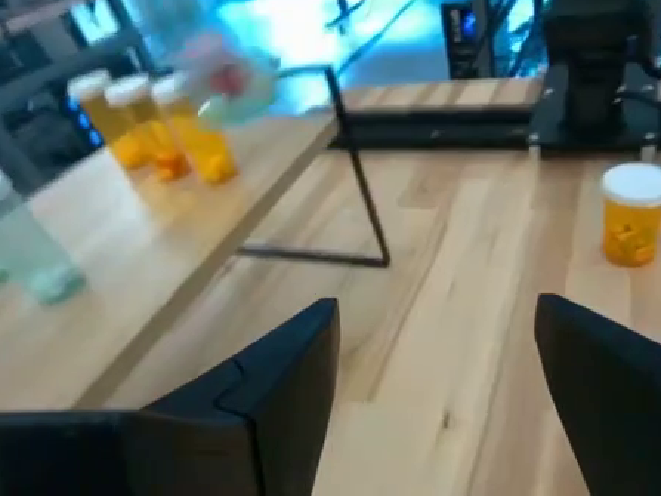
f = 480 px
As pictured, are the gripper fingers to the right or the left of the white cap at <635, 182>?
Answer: left
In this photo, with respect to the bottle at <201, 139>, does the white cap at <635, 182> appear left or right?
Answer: right
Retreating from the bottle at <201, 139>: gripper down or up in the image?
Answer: down
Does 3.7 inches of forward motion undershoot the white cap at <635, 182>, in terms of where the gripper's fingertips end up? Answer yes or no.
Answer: Yes
